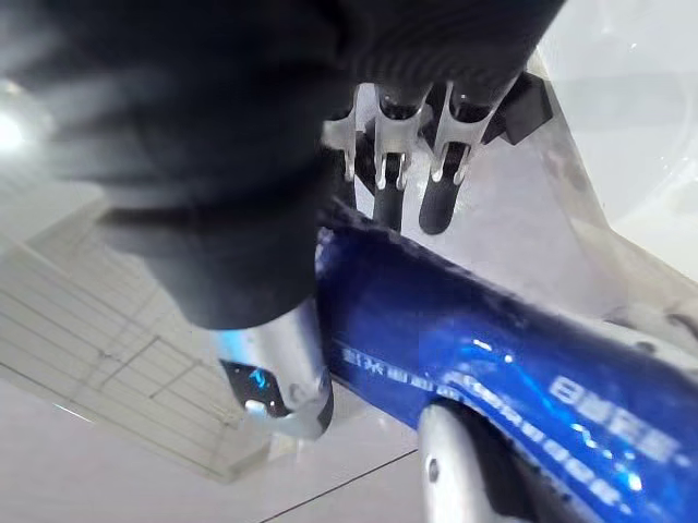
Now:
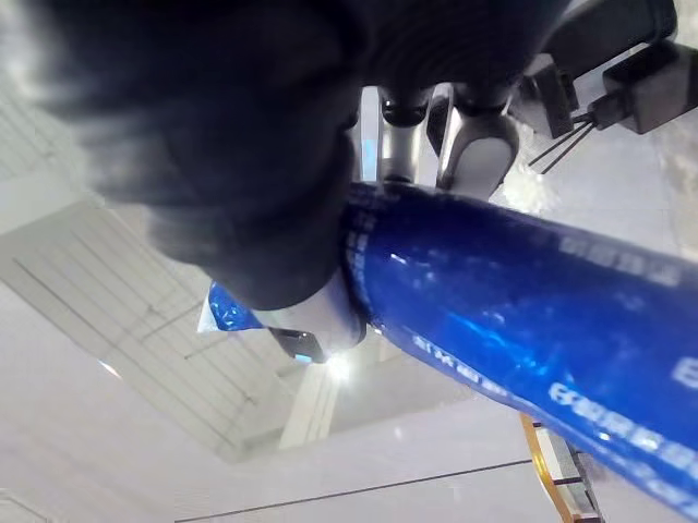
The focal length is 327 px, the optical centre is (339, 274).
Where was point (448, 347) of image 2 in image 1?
[370, 349]
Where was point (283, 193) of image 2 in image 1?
on the gripper
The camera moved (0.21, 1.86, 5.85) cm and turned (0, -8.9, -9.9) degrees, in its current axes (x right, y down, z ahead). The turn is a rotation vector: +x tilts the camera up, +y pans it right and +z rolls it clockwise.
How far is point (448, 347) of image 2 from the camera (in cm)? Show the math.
Match in image 1: (370, 349)
Lens distortion: small
Corrected for the turn = (370, 349) rotated by (0, 8.9, 9.9) degrees = (408, 360)
Parallax in x = 408 - 448 = -40 px
Pixels from centre = 408 - 339 = 69 px
Depth = (focal length * move right - pixels from centre * move ahead) / parallax = (327 * 0.21 - 69 * 5.85) / (-40) = (68.67 - 403.65) / (-40) = -334.98 / (-40) = 8.4 cm
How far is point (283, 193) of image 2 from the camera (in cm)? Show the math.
Match in image 1: it moves with the camera, so can't triangulate
Depth ~ 6.2 cm
